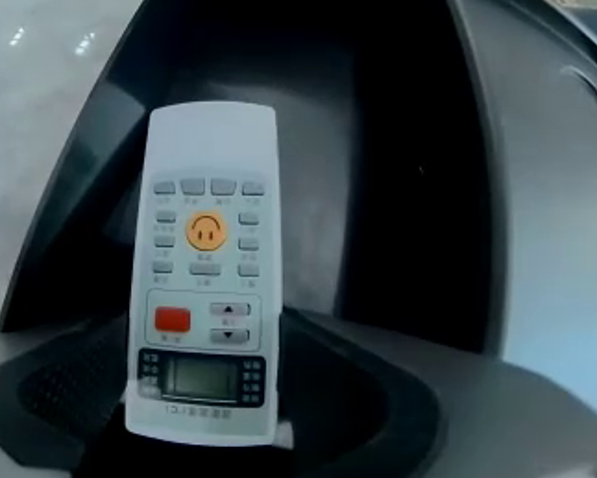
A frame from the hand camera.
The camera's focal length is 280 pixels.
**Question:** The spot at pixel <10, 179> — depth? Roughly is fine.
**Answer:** Approximately 9 cm

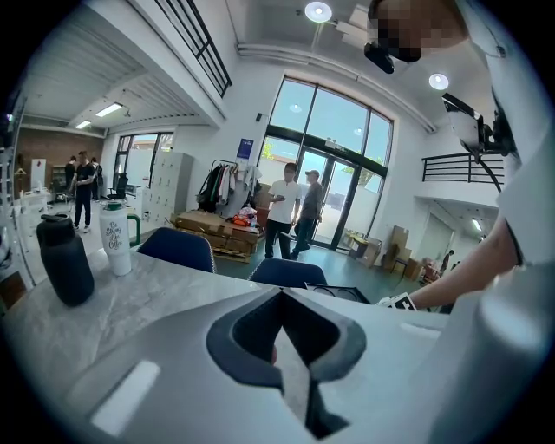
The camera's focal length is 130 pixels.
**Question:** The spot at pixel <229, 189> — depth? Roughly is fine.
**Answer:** Approximately 251 cm

